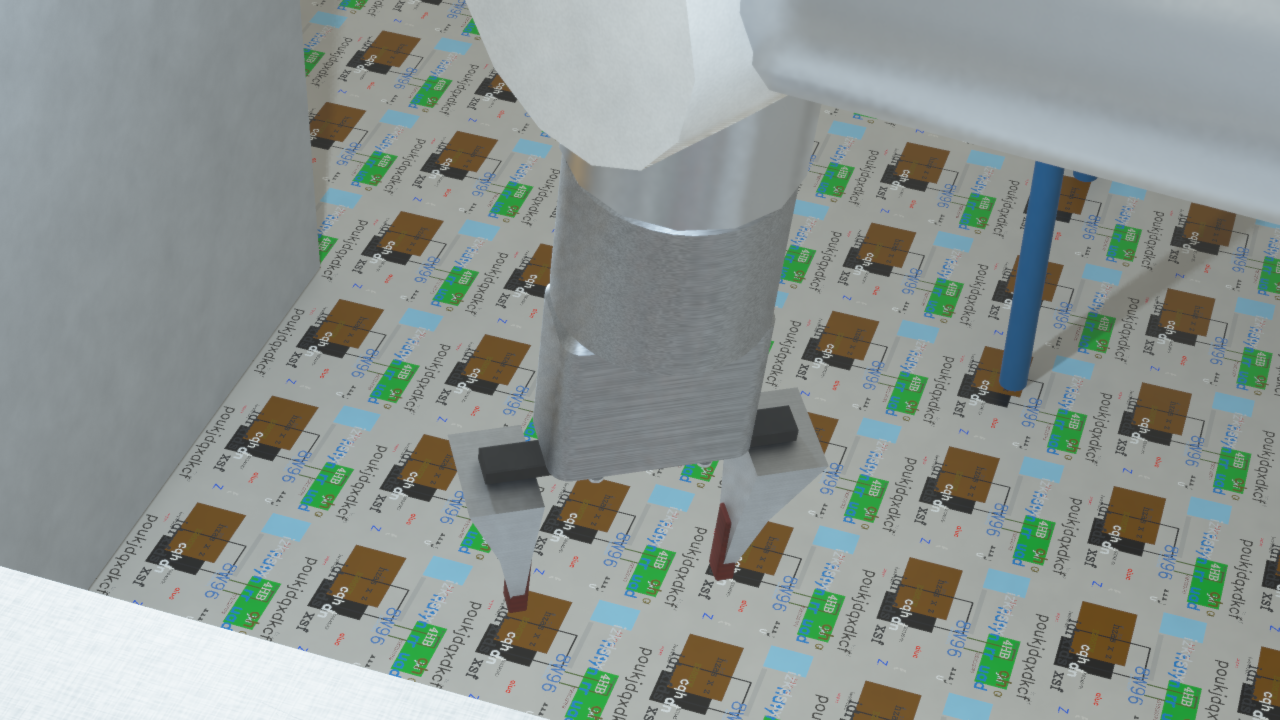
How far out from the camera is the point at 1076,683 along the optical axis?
209.9 cm

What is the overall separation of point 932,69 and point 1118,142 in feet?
0.153

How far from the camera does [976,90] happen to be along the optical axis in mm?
496

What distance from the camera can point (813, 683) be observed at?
209.1 centimetres

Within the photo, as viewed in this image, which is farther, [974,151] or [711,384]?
[974,151]

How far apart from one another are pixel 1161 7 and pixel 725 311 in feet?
0.689

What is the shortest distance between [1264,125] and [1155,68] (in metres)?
0.026

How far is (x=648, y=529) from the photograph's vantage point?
7.320 ft

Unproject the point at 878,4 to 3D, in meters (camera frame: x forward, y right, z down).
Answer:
(0.507, 0.051, -0.075)

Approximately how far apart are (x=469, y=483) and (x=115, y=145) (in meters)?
1.358

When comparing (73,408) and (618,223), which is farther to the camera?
(73,408)

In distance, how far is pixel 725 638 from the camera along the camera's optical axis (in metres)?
2.129

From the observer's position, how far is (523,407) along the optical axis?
7.732ft

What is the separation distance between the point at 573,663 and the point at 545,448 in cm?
141.2

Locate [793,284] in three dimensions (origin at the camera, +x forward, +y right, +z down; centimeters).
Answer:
(251.6, 16.2, -8.0)

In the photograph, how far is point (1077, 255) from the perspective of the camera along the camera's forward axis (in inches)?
101.10

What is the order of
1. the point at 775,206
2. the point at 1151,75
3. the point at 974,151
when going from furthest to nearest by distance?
the point at 974,151
the point at 775,206
the point at 1151,75

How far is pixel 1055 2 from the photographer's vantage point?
473mm

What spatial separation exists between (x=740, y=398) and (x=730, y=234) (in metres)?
0.091

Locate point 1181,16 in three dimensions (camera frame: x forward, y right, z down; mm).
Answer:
(453, 103, -65)

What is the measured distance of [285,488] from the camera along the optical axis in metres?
2.260

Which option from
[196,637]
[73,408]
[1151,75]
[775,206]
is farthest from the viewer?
[73,408]
